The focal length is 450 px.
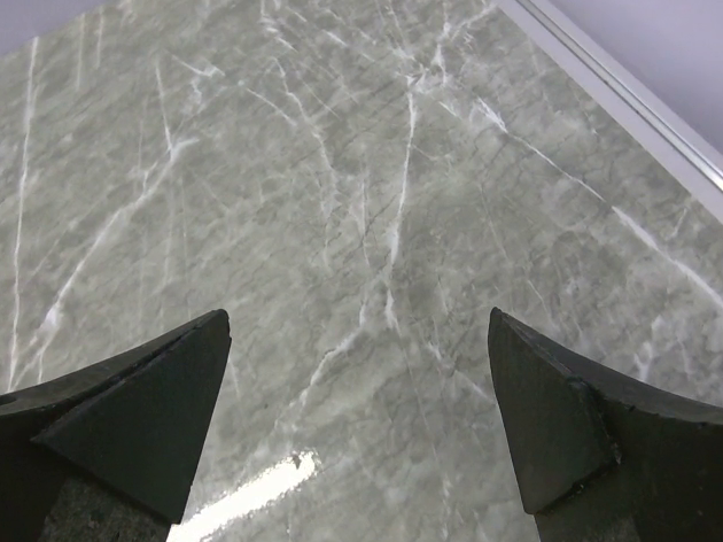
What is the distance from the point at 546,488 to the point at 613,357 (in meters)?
0.15

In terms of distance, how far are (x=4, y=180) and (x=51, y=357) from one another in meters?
0.16

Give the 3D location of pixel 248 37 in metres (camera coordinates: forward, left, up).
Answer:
(0.352, 0.089, 0.183)

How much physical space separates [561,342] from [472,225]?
3.19 inches

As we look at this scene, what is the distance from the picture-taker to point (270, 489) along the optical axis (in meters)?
0.23

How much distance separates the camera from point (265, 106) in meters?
0.32

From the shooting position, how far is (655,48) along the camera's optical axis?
29.1 centimetres

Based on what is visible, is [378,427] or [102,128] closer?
[378,427]

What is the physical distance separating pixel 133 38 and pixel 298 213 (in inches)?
9.25

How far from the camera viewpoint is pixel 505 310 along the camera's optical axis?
24.1cm

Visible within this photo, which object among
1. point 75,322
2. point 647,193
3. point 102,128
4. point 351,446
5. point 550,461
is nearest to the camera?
point 550,461

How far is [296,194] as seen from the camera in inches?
11.45

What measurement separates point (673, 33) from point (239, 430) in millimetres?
353

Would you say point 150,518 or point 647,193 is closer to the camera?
point 150,518

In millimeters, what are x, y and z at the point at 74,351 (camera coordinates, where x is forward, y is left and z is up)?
(278, 176, -50)

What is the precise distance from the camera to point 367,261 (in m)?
0.27

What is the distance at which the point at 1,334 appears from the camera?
0.956 feet

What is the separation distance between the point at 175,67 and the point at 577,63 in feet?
0.98

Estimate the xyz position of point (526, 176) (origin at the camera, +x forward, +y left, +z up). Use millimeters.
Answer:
(268, -99, 57)

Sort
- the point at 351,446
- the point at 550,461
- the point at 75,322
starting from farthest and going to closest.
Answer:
the point at 75,322 → the point at 351,446 → the point at 550,461

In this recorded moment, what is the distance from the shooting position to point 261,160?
1.003 ft

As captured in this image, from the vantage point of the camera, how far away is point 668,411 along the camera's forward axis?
0.224 ft

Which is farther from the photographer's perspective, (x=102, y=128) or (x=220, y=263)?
(x=102, y=128)
